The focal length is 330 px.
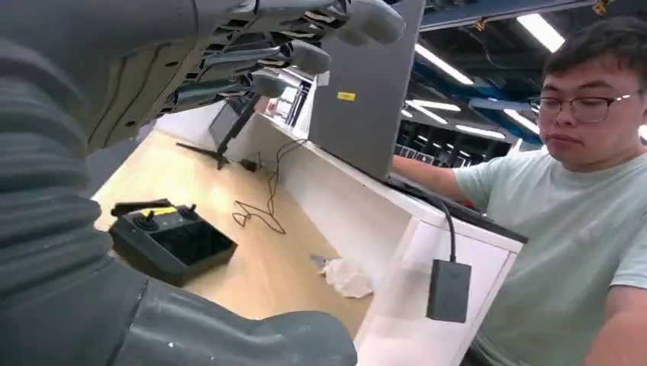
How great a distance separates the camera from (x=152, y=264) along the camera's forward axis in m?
0.427

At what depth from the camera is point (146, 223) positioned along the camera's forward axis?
0.471 metres

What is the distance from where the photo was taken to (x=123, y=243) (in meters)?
0.436

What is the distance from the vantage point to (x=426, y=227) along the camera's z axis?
408 mm

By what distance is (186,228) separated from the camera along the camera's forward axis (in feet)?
1.714

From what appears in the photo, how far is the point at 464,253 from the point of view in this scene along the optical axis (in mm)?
438

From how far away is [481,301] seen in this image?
0.479 metres
